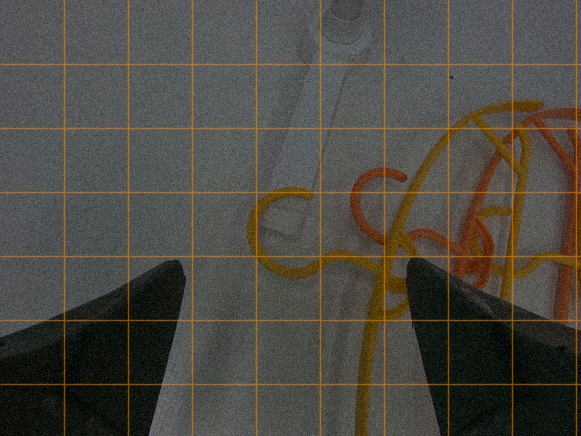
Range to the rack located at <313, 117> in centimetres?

30

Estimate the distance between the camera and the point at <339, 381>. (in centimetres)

24

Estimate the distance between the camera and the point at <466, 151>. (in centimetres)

33

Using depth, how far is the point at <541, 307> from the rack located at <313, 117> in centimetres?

22

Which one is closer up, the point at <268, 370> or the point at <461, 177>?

point at <268, 370>

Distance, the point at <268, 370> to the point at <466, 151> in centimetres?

24

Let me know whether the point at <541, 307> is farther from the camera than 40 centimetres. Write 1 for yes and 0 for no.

0

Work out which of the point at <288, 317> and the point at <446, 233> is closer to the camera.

point at <288, 317>

